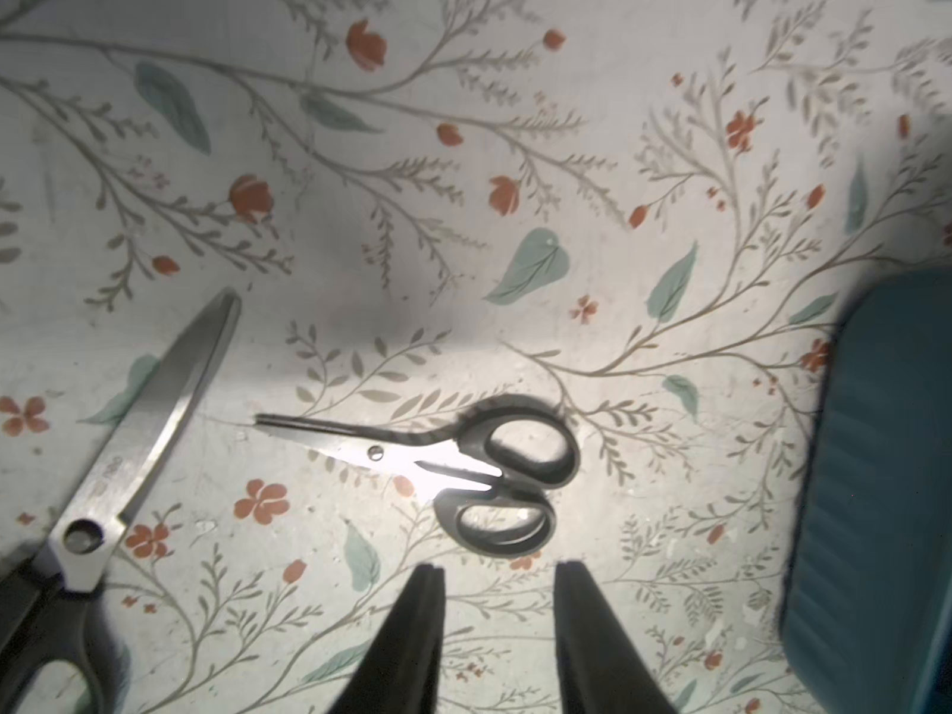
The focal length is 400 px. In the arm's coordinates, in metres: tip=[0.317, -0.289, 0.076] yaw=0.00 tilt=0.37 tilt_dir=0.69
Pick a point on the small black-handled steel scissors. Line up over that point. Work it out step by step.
Small black-handled steel scissors: pixel (448, 469)
Where the gripper would land: (448, 462)
Gap right in the picture ≈ 0.000 m
Gap up in the picture ≈ -0.003 m
Picture right, in the arm's axes = (cos(yaw), sin(yaw)) = (cos(0.00), sin(0.00)) = (1.000, 0.000)
Picture up, in the arm's axes = (-sin(yaw), cos(yaw)) = (0.000, 1.000)
Move = gap right × picture right + gap up × picture up = 0.000 × (1.000, 0.000) + (-0.003) × (0.000, 1.000) = (0.000, -0.003) m
Target = tip + move = (0.317, -0.289) + (0.000, -0.003) = (0.317, -0.292) m
Distance to move = √(0.000² + (-0.003)²) = 0.003 m
Lined up before moving (within 0.02 m)? 0.003 < 0.02, so yes
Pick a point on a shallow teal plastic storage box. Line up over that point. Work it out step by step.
Shallow teal plastic storage box: pixel (913, 463)
Where the gripper would land: (448, 462)
Gap right in the picture ≈ 0.170 m
Gap up in the picture ≈ -0.003 m
Picture right, in the arm's axes = (cos(yaw), sin(yaw)) = (cos(0.00), sin(0.00)) = (1.000, 0.000)
Picture up, in the arm's axes = (-sin(yaw), cos(yaw)) = (0.000, 1.000)
Move = gap right × picture right + gap up × picture up = 0.170 × (1.000, 0.000) + (-0.003) × (0.000, 1.000) = (0.170, -0.003) m
Target = tip + move = (0.317, -0.289) + (0.170, -0.003) = (0.487, -0.292) m
Distance to move = √(0.170² + (-0.003)²) = 0.170 m
Lined up before moving (within 0.02 m)? 0.170 ≥ 0.02, so no
